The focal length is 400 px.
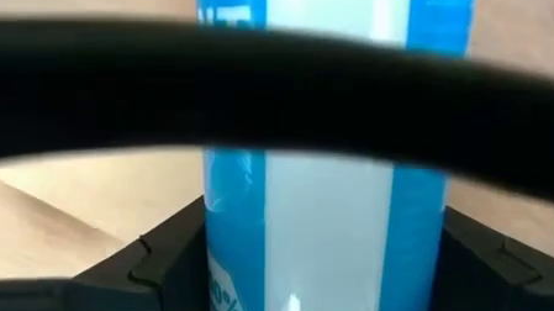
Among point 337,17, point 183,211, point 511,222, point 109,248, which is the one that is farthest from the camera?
point 109,248

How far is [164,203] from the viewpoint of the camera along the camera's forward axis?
5.61 inches

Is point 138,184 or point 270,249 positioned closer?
point 270,249

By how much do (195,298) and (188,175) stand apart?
2.57 inches

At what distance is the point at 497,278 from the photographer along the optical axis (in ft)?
0.208

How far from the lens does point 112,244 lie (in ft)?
0.496

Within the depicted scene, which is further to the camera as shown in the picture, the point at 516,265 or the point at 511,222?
the point at 511,222

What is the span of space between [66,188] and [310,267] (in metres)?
0.115

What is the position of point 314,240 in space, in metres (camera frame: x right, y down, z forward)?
(0.006, 0.014, 0.066)

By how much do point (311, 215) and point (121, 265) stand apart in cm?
3.2

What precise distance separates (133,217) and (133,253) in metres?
0.082

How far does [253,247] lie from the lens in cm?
6.8

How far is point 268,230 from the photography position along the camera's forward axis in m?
0.066

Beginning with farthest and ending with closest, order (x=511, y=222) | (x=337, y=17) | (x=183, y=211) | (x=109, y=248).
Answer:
(x=109, y=248) → (x=511, y=222) → (x=183, y=211) → (x=337, y=17)

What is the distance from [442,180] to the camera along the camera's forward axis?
0.069 m

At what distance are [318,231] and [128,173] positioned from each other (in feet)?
0.314

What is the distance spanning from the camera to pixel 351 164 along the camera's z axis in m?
0.063

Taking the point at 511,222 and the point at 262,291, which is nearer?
the point at 262,291

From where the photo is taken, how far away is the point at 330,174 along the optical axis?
0.063 m

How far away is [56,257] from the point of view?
15.7 cm

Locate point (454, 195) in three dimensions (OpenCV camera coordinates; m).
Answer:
(0.057, 0.013, 0.129)

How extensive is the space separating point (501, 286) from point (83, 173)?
5.24 inches

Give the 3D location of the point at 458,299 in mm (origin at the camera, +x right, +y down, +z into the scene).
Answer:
(34, 27, 75)
